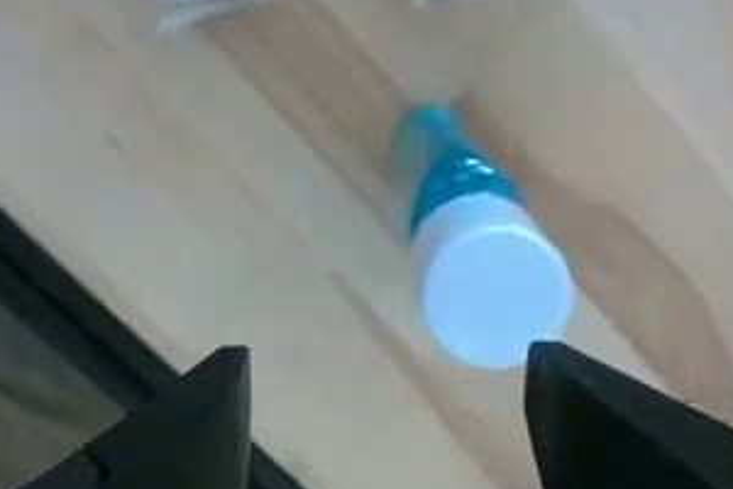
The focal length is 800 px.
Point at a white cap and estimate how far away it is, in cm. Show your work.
Pixel: (497, 292)
Edges: (425, 322), (547, 240)
Apparent span = sqrt((547 - 425)^2 + (322 - 240)^2) = 147 px
Actual span: about 2.3 cm
Depth = focal length * actual span / apparent span = 800 * 2.3 / 147 = 12.5 cm
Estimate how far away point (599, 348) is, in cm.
23.4
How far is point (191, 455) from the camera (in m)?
0.074
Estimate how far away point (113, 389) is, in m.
0.224
